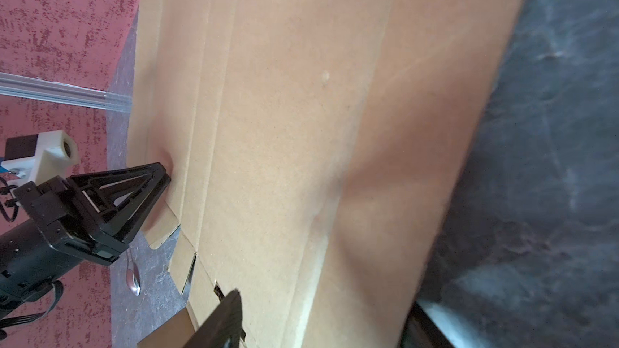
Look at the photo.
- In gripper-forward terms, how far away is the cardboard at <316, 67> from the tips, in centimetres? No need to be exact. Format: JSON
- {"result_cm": 7}
